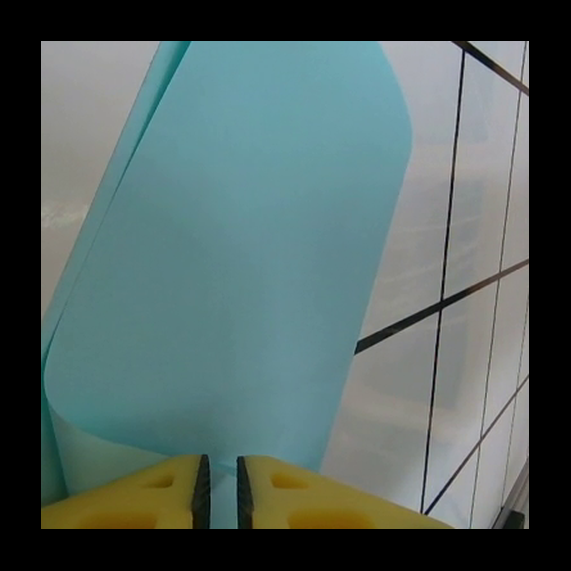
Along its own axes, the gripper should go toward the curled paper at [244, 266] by 0 centimetres right and 3 centimetres up.
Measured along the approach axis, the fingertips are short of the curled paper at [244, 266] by 3 centimetres.
